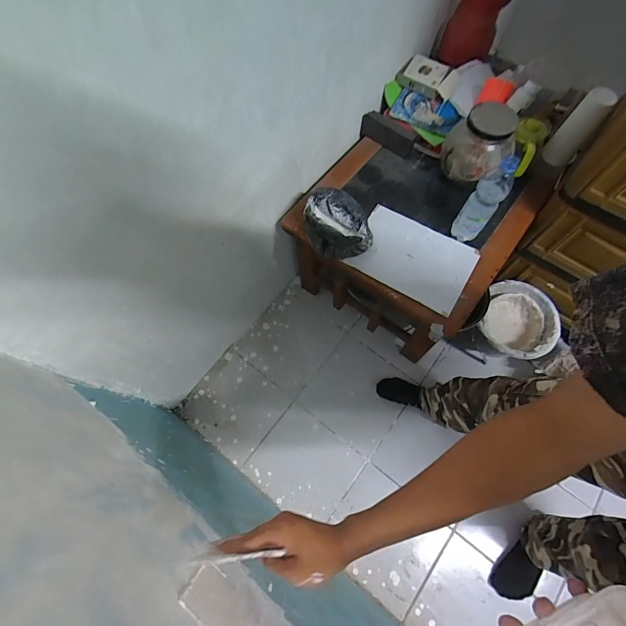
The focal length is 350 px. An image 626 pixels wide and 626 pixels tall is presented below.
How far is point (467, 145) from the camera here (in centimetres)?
82.4

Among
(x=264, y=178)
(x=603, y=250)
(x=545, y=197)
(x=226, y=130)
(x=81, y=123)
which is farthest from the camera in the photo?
(x=545, y=197)

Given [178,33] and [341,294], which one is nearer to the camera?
[178,33]

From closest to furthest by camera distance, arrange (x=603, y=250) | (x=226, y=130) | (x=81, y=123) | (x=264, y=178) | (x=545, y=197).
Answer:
(x=81, y=123), (x=226, y=130), (x=264, y=178), (x=603, y=250), (x=545, y=197)

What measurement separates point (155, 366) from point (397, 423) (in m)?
0.693

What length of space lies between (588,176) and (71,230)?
98.3 cm

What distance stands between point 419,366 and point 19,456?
0.998m

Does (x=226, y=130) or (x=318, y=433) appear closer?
(x=226, y=130)

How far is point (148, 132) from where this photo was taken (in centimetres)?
47.7

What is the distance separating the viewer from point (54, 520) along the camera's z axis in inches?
12.16

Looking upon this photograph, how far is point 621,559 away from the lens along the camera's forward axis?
0.654 m

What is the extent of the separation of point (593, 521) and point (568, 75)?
102.1 cm

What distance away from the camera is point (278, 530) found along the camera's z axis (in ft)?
1.275

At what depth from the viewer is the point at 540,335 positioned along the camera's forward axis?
104.8cm

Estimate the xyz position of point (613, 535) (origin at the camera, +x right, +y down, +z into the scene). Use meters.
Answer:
(0.593, 0.439, 0.689)

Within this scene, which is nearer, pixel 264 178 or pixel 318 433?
pixel 264 178

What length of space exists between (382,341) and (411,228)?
1.309 feet

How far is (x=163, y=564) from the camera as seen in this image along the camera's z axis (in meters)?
0.375

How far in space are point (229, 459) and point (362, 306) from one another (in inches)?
23.19

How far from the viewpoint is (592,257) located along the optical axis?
2.782 feet

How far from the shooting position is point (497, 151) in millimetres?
831

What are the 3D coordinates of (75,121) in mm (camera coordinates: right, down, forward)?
(-268, -215, 393)

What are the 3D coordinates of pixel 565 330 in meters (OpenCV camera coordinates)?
(0.783, 0.054, 1.081)
